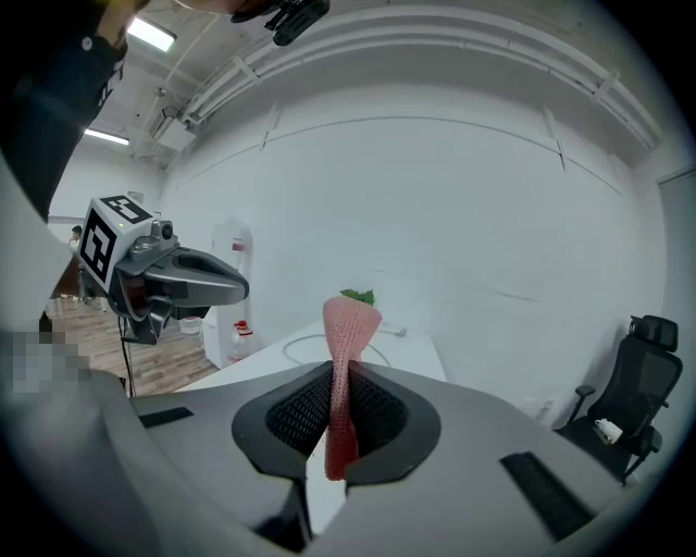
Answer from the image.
> How far apart are pixel 288,298 and pixel 430,192 in real space, point to point?
Approx. 118.6 centimeters.
> How far apart are the cloth at pixel 349,327 and pixel 472,368 in real space, point to point?
Approx. 111.8 centimeters.
> How far apart are pixel 409,330 and pixel 295,171 in real space, point to point?
Approx. 140.4 centimeters.
> How far apart are pixel 409,162 and pixel 220,182 in real space, point to point?
Approx. 207.8 centimeters.
> I'd like the distance from the camera to the cloth at pixel 349,327.
Approx. 11.6 centimeters.
> Depth comparison between pixel 220,182 and pixel 430,192: which is farther?
Pixel 220,182.
> At what distance from the camera does pixel 409,330 appear?
Approx. 90.2 centimeters.
